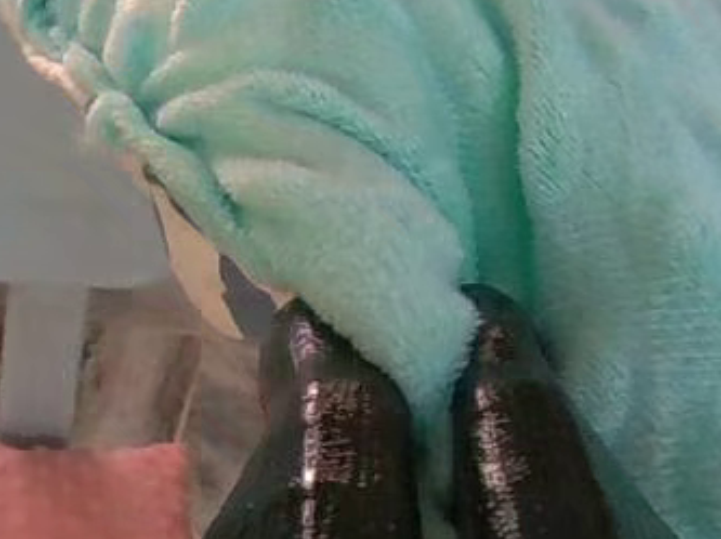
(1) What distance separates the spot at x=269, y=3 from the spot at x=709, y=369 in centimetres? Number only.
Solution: 6.7
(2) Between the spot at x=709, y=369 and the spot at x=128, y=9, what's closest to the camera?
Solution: spot at x=709, y=369
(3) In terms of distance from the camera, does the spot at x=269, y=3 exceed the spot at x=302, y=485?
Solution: Yes
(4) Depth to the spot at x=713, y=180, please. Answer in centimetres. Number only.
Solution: 11.1
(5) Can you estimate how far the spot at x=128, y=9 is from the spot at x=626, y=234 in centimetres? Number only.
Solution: 7.5
